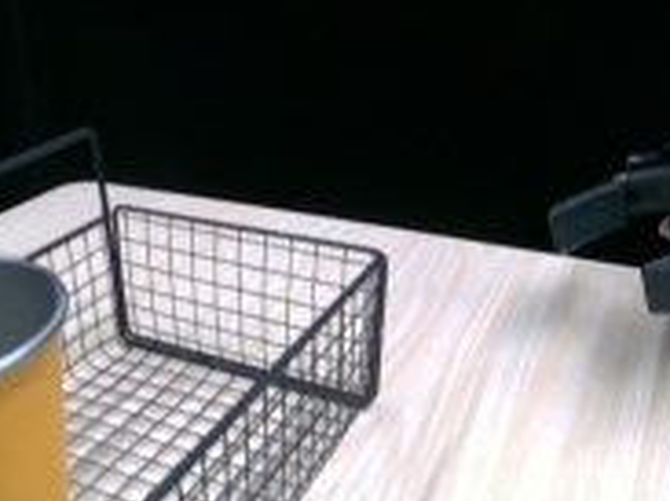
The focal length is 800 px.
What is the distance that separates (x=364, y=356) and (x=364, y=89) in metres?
0.991

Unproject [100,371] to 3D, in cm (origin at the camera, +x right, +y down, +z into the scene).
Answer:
(-12.0, 6.2, 39.3)

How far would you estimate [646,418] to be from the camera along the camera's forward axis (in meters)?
0.375

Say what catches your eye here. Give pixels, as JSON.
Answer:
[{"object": "wire basket", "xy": [269, 345]}]

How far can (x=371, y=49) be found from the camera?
50.69 inches

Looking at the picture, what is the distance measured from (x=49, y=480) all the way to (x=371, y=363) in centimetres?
18.1

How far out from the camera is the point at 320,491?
0.320 meters

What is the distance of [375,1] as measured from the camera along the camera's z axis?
126.0 cm

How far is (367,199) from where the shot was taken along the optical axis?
1.355 m

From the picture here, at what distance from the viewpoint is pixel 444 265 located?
1.722ft

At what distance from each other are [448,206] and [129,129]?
2.187ft

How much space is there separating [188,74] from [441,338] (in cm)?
114.3

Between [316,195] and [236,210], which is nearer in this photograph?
[236,210]

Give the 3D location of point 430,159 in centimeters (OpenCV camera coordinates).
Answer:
(14.4, -14.1, 128.6)

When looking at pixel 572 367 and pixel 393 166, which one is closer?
pixel 572 367

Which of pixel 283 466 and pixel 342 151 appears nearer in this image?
pixel 283 466

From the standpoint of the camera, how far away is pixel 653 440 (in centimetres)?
35.9

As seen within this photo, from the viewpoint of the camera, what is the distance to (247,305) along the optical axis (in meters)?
0.469
